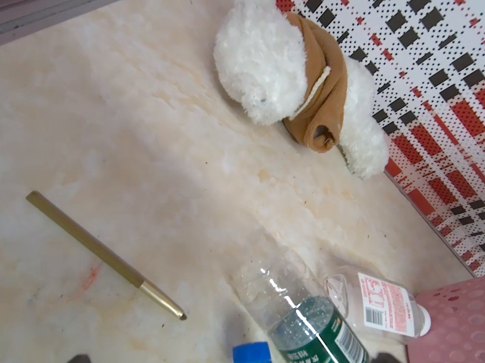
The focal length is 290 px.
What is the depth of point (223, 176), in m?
0.311
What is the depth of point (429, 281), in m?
0.474
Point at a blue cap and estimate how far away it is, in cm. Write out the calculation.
Location: (250, 355)
Endpoints: (233, 360), (270, 354)
Size in pixels = sqrt((270 - 233)**2 + (360 - 354)**2) = 37 px
Actual size ~ 2.9 cm
Depth = focal length * actual size / size in pixels = 290 * 2.9 / 37 = 22.7 cm
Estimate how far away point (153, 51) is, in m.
0.319
